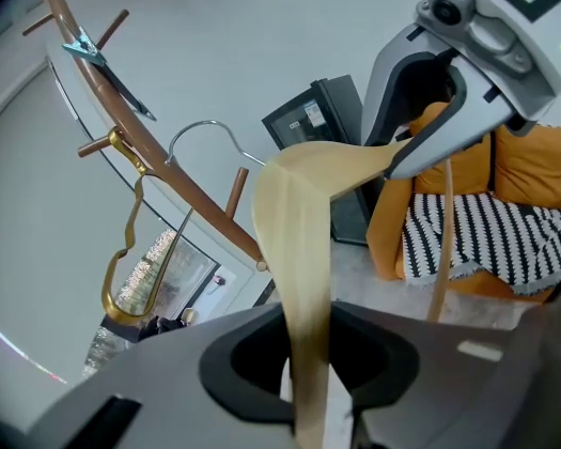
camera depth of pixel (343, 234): 119 centimeters
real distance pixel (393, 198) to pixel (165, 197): 116 centimeters
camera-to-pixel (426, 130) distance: 7 centimeters
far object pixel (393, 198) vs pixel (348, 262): pixel (348, 262)
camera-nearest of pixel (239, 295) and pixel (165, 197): pixel (165, 197)
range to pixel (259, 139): 109 centimeters
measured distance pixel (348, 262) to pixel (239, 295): 85 centimeters
